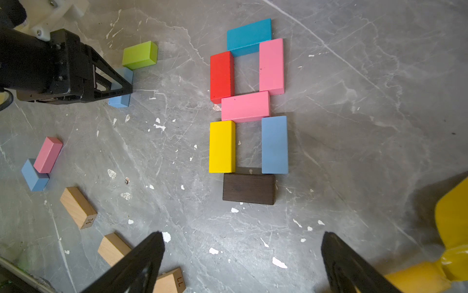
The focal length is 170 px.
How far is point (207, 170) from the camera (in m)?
0.22
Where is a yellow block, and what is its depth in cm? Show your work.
Pixel: (223, 128)
Edges: (222, 121), (222, 172)
Size in the image = 172 - 121 = 51 px
Actual size ~ 5.9 cm
Distance from the camera = focal length * actual size / size in the image = 170 * 5.9 / 51 = 19.7 cm
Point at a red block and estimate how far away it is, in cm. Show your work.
Pixel: (221, 67)
Edges: (222, 53), (222, 98)
Size in the image = 98 - 53 = 45 px
Actual size ~ 5.8 cm
Distance from the camera = focal length * actual size / size in the image = 170 * 5.8 / 45 = 21.9 cm
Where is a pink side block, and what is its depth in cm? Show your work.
Pixel: (272, 59)
Edges: (270, 40), (272, 95)
Size in the image = sqrt((272 - 270)**2 + (95 - 40)**2) = 55 px
Actual size ~ 6.2 cm
Distance from the camera = focal length * actual size / size in the image = 170 * 6.2 / 55 = 19.2 cm
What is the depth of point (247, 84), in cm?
21.9
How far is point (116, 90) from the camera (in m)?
0.25
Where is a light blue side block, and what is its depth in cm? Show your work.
Pixel: (246, 37)
Edges: (226, 45), (271, 32)
Size in the image = sqrt((271 - 226)**2 + (45 - 32)**2) = 47 px
Actual size ~ 5.8 cm
Distance from the camera = focal length * actual size / size in the image = 170 * 5.8 / 47 = 21.0 cm
